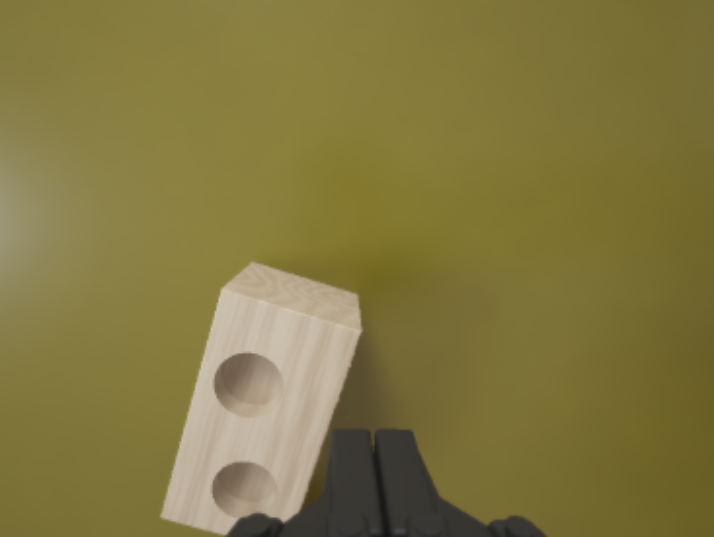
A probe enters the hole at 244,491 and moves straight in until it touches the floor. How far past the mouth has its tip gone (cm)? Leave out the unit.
0.9
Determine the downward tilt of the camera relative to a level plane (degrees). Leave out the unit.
79
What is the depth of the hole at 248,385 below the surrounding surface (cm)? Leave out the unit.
0.9
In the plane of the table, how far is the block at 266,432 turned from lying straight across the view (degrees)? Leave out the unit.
72
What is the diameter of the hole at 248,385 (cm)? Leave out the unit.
2.3
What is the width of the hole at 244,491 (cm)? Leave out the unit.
2.3
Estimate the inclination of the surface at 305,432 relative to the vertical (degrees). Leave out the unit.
90
